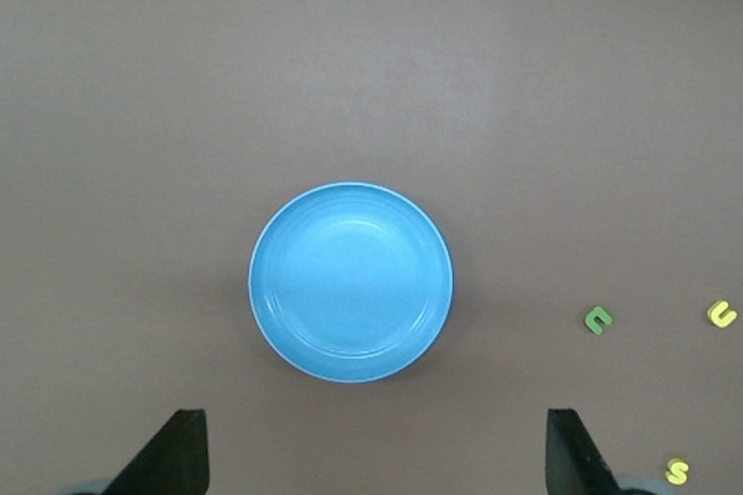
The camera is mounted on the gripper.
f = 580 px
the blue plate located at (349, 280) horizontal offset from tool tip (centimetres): left 5.7
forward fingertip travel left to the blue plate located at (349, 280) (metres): 0.411
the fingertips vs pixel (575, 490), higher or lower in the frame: higher
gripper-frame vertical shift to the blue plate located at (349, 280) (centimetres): down 5.1
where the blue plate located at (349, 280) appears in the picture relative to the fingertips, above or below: above
